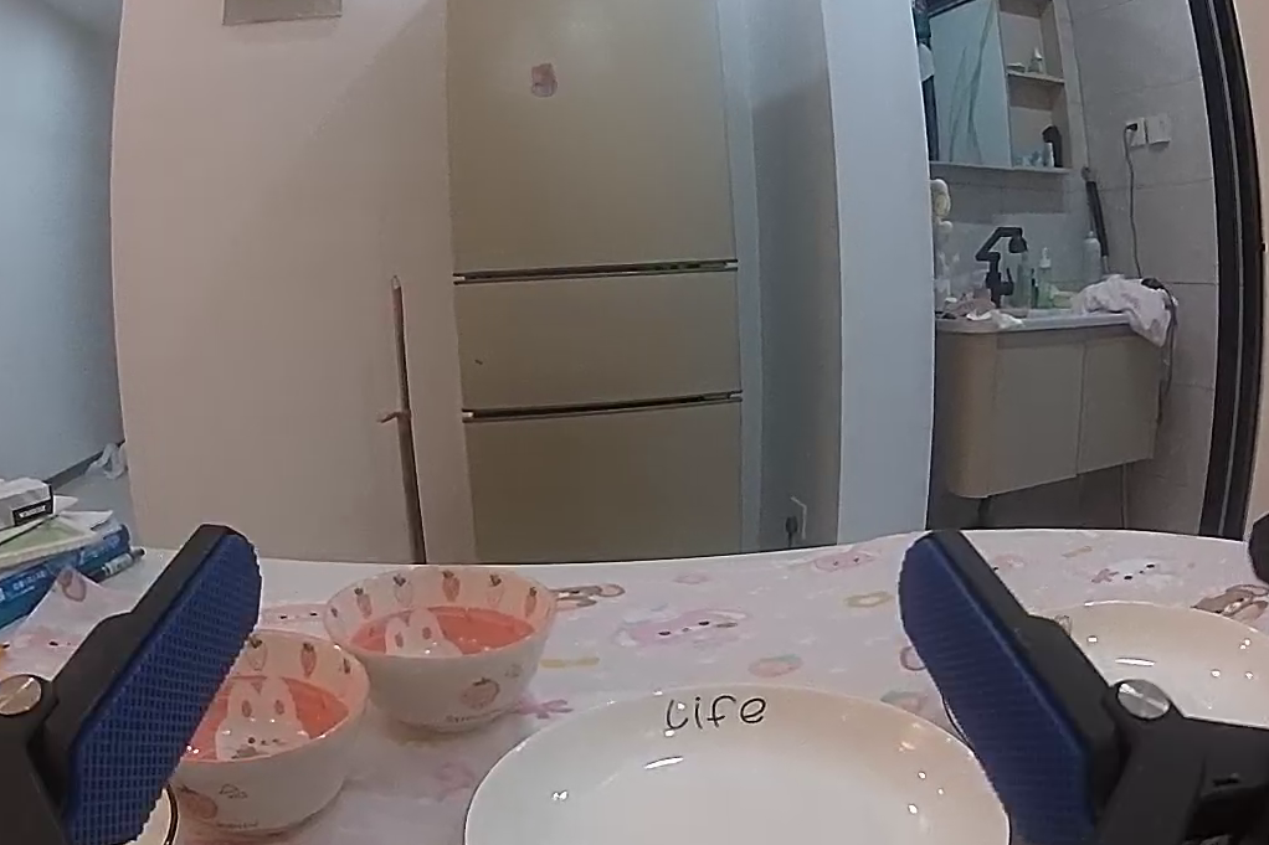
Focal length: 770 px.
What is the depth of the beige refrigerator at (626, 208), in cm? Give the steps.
True span ≈ 51.2 cm
Edge pixels: (452, 215), (730, 204)
Span in the image = sqrt((730 - 452)^2 + (215 - 204)^2) = 278 px
Distance from the camera = focal length * true span / span in the image = 770 * 51.2 / 278 = 141.8 cm
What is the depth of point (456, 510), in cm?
162.3
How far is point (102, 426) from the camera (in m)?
3.518
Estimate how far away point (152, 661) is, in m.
0.073
